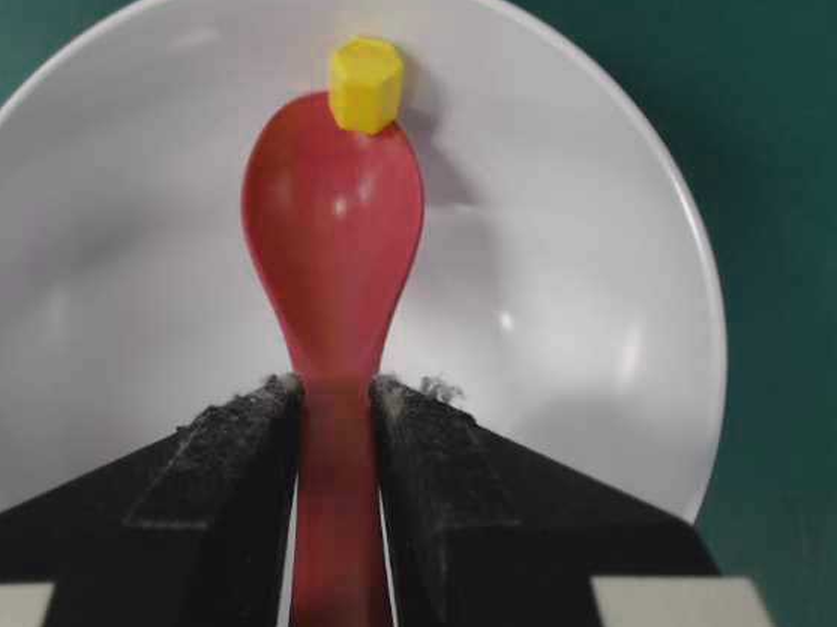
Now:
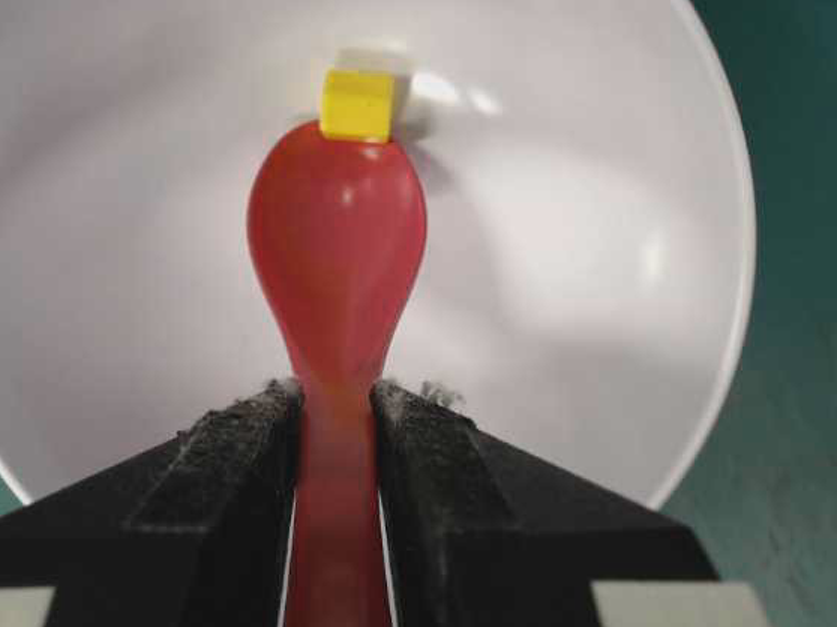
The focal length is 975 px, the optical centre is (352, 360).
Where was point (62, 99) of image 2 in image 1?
[79, 253]
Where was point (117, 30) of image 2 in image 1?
[139, 197]
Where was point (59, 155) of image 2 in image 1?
[68, 303]
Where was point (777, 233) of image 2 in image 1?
[736, 436]
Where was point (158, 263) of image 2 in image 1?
[146, 417]
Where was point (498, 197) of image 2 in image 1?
[476, 379]
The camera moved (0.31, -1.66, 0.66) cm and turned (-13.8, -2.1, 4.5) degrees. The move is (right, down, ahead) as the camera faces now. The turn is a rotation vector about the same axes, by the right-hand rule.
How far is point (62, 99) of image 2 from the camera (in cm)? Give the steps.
Same point in image 1: (79, 253)
Lens distortion: small
Corrected for the turn = (79, 253) rotated by (13.8, 2.1, -4.5) degrees = (86, 29)
Shift in y = 29 - 99 = -70 px
Pixels from centre = 29 - 360 = -331 px
Depth = (focal length * move down - pixels from centre * move ahead) / shift = (975 * (-1.66) - (-331) * 0.66) / (-70) = (-1618.5 - (-218.46)) / (-70) = -1400.04 / (-70) = 20.0 cm
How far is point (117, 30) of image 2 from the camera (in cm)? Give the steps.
Same point in image 1: (139, 197)
Lens distortion: small
Corrected for the turn = (139, 197) rotated by (13.8, 2.1, -4.5) degrees = (140, -39)
Shift in y = -39 - 30 = -69 px
Pixels from centre = -39 - 360 = -399 px
Depth = (focal length * move down - pixels from centre * move ahead) / shift = (975 * (-1.66) - (-399) * 0.66) / (-69) = (-1618.5 - (-263.34)) / (-69) = -1355.16 / (-69) = 19.6 cm
